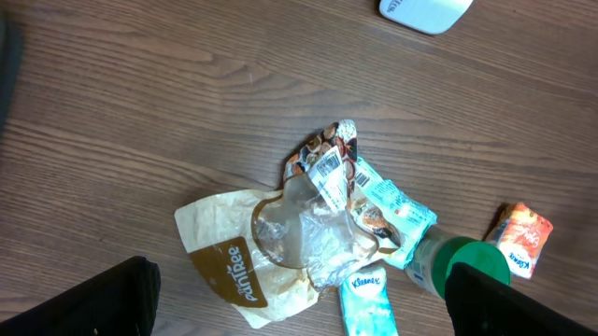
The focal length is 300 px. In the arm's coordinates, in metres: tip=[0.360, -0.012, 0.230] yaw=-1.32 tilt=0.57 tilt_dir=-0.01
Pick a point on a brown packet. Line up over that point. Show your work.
Brown packet: pixel (277, 244)
Going straight down, the gripper lands at: (264, 222)
Error right in the picture ≈ 0.012 m
Error up in the picture ≈ -0.019 m
Picture right, in the arm's axes = (cos(yaw), sin(yaw)) = (cos(-1.32), sin(-1.32)) = (0.248, -0.969)
Picture up, in the arm's axes = (-sin(yaw), cos(yaw)) = (0.969, 0.248)
Move = error right * picture right + error up * picture up = 0.012 * (0.248, -0.969) + (-0.019) * (0.969, 0.248) = (-0.015, -0.016) m
Goal = tip + move = (0.360, -0.012) + (-0.015, -0.016) = (0.345, -0.028) m
Length of the move = sqrt((-0.015)^2 + (-0.016)^2) = 0.022 m
Lined up to begin with (within 0.02 m)? 0.022 >= 0.02, so no
